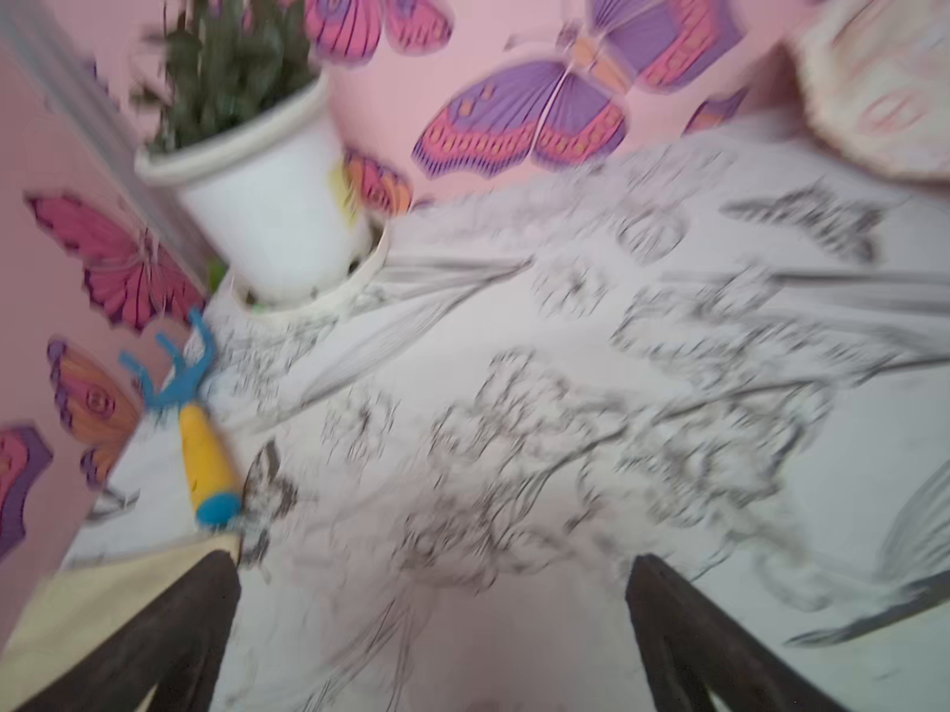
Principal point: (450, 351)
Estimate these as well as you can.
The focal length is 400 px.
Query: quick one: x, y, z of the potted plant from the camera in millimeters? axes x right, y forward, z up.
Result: (-127, 268, 125)
